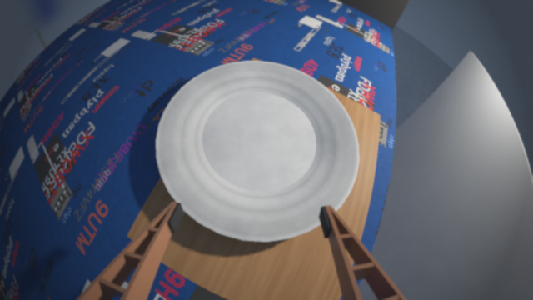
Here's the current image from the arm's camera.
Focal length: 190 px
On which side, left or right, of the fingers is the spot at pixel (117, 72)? left
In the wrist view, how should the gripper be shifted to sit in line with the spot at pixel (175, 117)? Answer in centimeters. left: 9.5 centimetres, up: 2.2 centimetres
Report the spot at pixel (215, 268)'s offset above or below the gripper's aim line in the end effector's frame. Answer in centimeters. down: 8.8 centimetres
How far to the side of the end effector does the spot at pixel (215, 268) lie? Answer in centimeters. left: 3.8 centimetres
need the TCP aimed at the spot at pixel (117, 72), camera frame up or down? up
